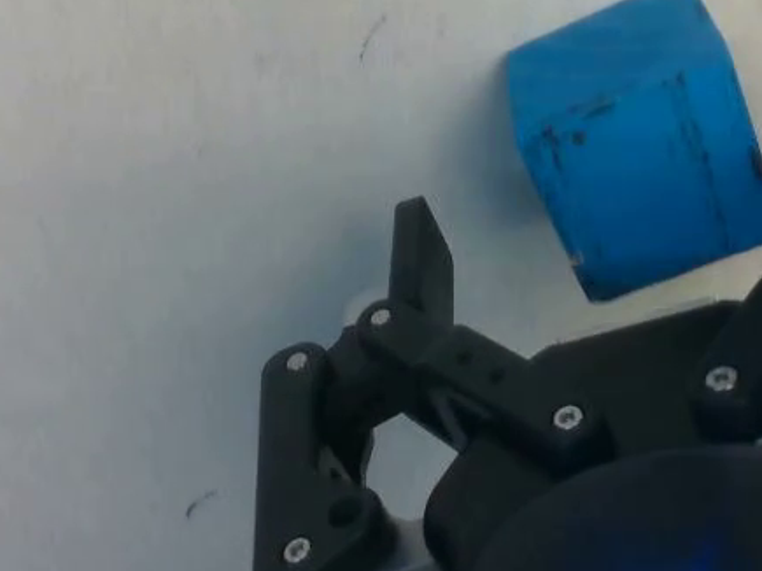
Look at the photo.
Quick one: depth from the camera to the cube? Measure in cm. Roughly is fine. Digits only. 23
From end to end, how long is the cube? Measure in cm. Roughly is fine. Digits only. 7
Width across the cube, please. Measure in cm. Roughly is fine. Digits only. 5
